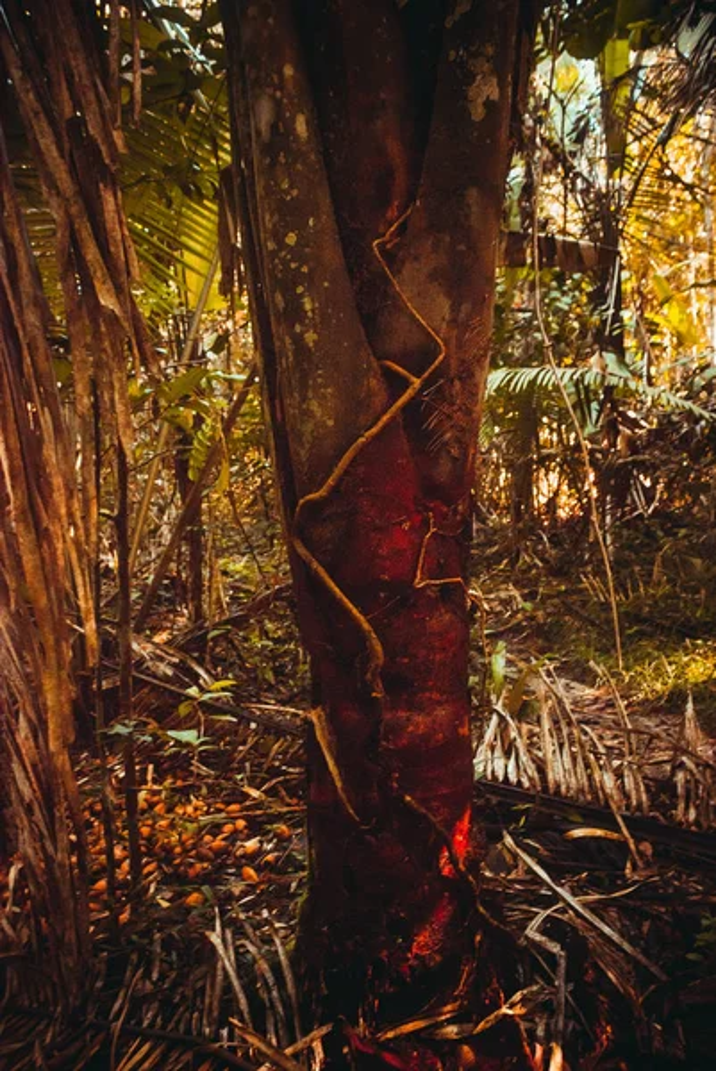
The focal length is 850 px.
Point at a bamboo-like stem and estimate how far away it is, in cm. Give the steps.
Location: (127, 657)
Edge pixels: (120, 443), (134, 889)
Apparent size = sqrt((134 - 120)^2 + (889 - 443)^2) = 446 px
Real size: about 96.4 cm
Depth = focal length * real size / apparent size = 850 * 96.4 / 446 = 183.7 cm
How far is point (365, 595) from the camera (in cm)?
137.2
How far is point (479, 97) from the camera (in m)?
1.319
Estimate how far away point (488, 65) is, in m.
1.318
